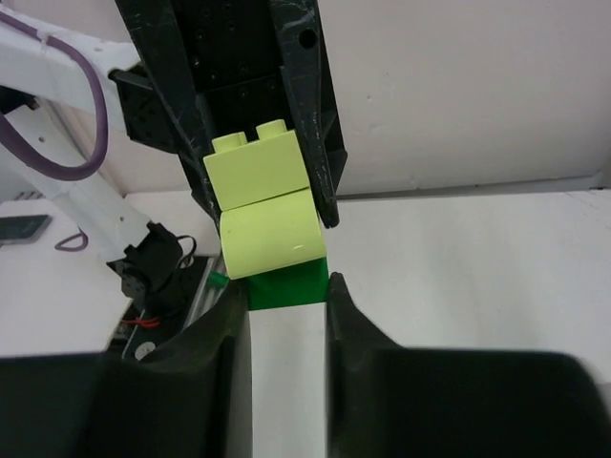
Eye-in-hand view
pixel x=492, y=282 observed depth (centimetres): 53.7
farther from viewpoint pixel x=486, y=64 vs pixel x=280, y=417: pixel x=486, y=64
pixel x=409, y=254 z-depth (centimetres): 59.9
farther from camera (pixel x=586, y=301 vs pixel x=222, y=110): pixel x=586, y=301
pixel x=280, y=417 to pixel x=586, y=301 dist (centimetres): 42.3
range to pixel x=412, y=221 (centimetres): 65.0
